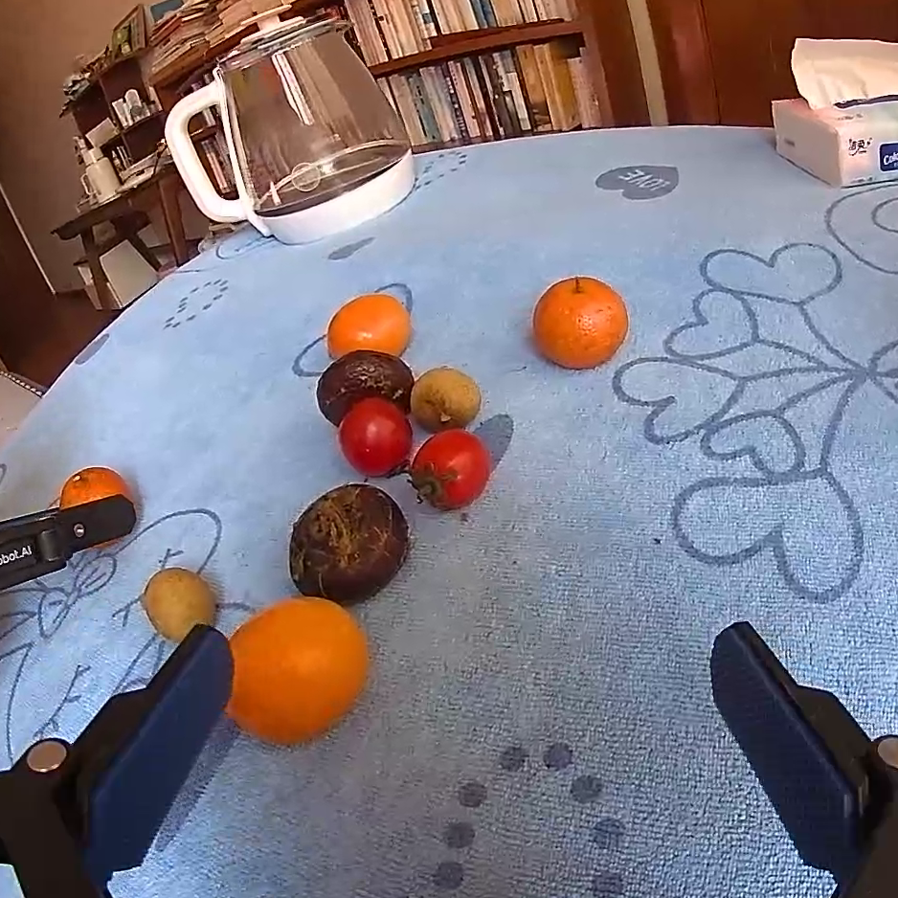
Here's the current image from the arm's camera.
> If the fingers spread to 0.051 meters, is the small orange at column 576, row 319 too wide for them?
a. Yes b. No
b
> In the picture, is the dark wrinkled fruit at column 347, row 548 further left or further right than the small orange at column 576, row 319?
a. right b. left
b
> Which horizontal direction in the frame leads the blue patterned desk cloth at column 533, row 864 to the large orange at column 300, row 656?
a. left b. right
a
